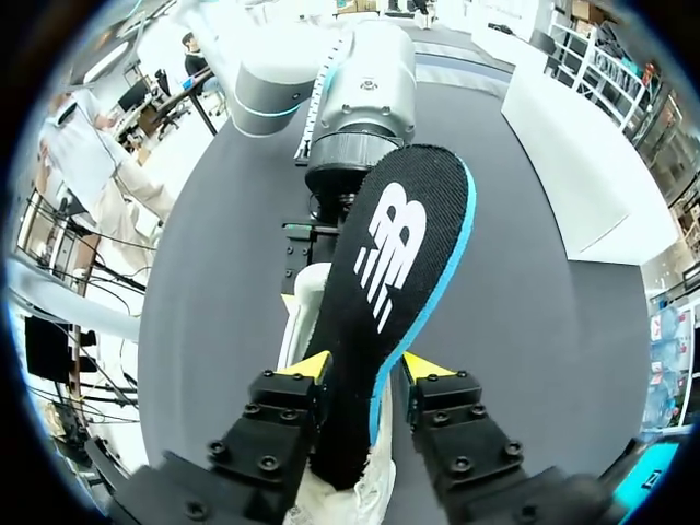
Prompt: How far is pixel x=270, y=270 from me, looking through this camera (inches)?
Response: roughly 10.2 inches

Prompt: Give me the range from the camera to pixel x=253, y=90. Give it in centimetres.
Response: roughly 17.0 centimetres

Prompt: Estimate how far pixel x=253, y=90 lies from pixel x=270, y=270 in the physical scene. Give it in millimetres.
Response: roughly 216 millimetres

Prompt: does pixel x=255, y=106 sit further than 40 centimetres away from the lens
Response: no

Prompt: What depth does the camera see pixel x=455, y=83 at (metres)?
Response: roughly 0.421 metres

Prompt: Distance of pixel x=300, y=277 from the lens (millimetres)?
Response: roughly 131 millimetres

